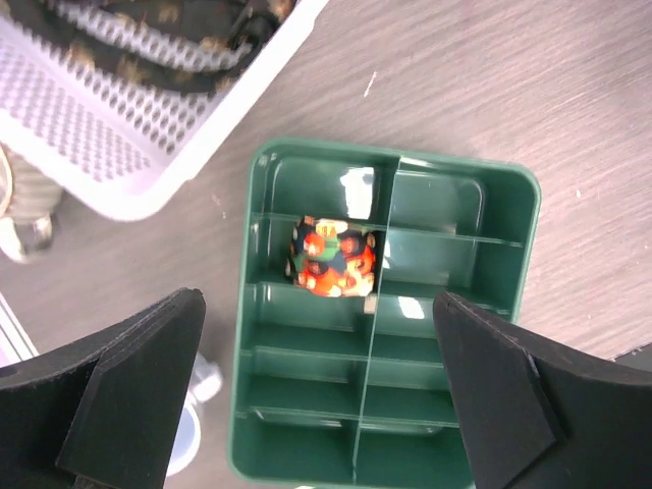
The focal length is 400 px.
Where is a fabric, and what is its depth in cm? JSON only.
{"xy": [331, 262], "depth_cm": 33.1}
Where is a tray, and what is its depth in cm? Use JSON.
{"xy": [342, 404], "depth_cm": 38.1}
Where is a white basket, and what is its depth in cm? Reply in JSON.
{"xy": [120, 145], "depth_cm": 35.6}
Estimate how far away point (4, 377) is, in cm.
6.7
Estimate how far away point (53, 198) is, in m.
0.365
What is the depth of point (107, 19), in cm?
34.9
